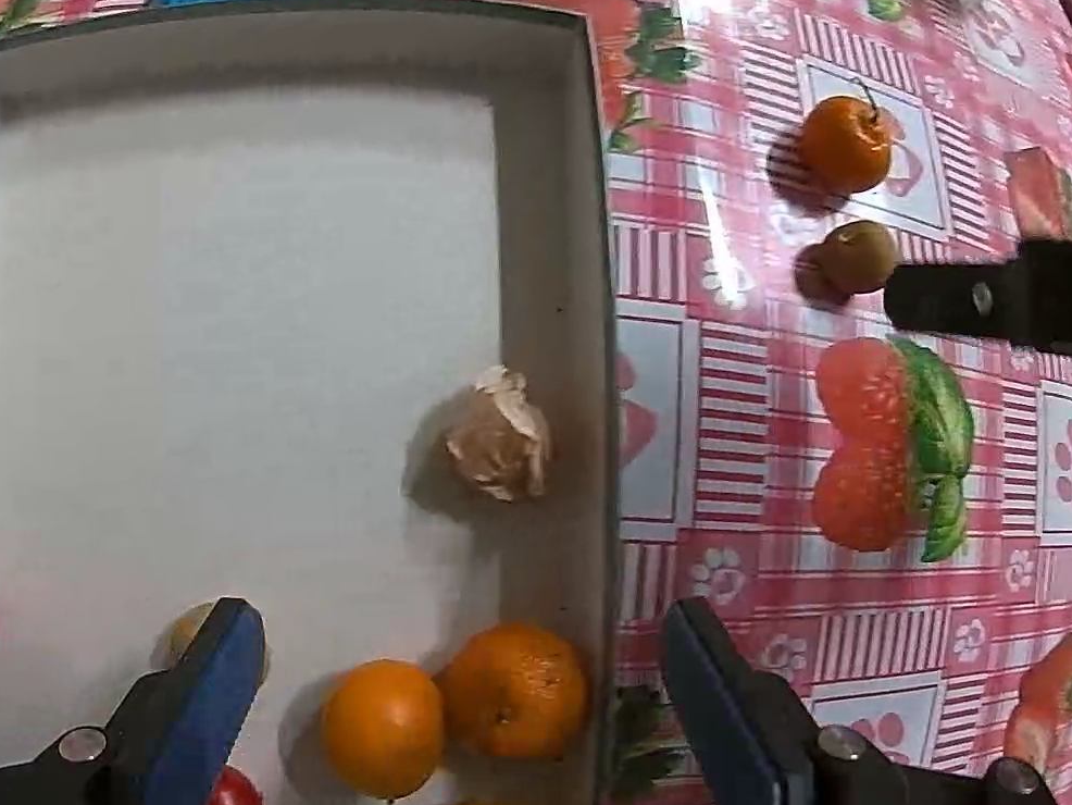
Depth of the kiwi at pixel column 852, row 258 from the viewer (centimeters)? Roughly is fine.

19 centimeters

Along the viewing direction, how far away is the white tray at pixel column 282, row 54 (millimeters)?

184 millimeters

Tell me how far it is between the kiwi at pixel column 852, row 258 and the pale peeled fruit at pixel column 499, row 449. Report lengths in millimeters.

137 millimeters

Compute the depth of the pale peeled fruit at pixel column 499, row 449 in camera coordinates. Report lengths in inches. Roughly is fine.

7 inches

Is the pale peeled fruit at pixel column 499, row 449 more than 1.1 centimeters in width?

yes

